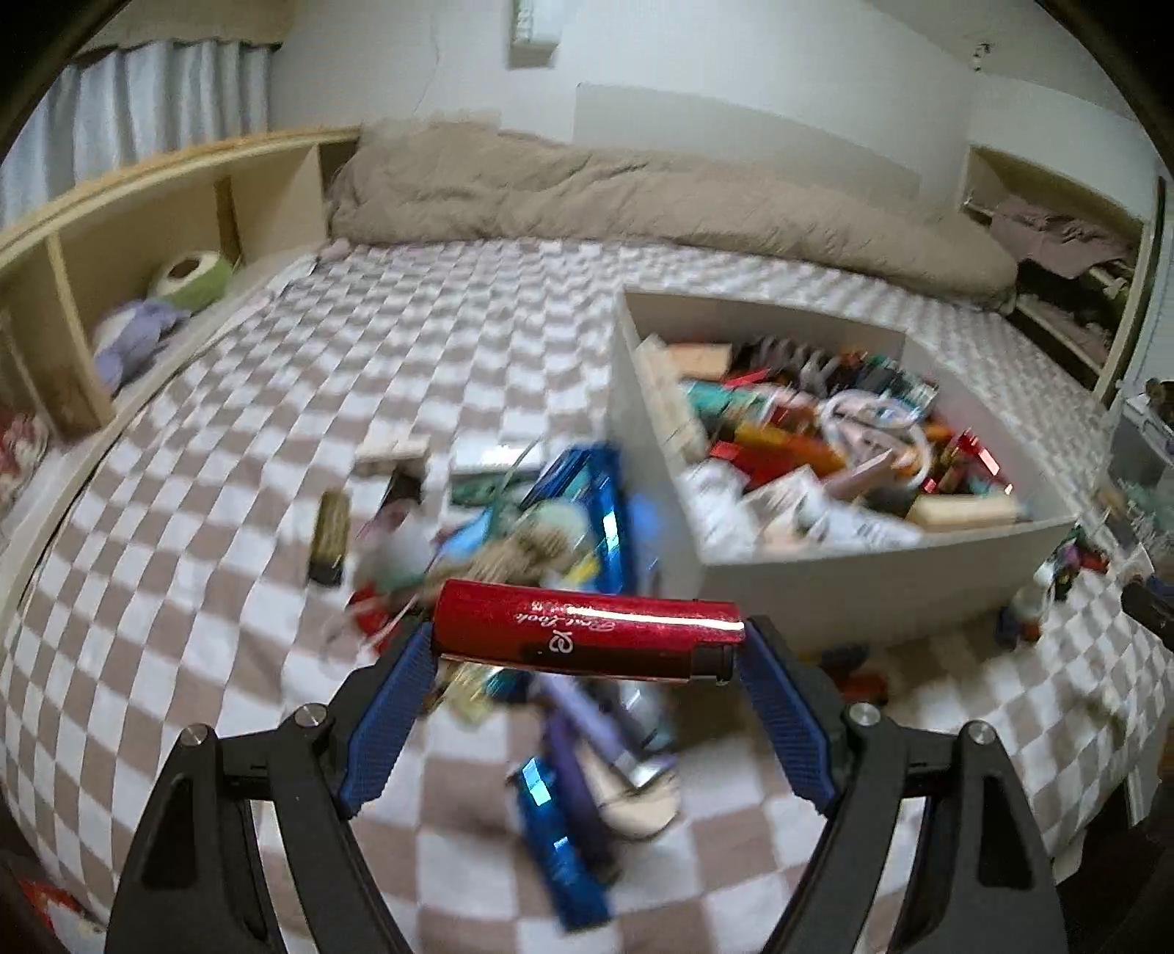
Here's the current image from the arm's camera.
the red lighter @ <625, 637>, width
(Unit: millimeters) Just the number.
21

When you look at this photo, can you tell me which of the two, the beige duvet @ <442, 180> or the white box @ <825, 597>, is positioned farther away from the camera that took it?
beige duvet

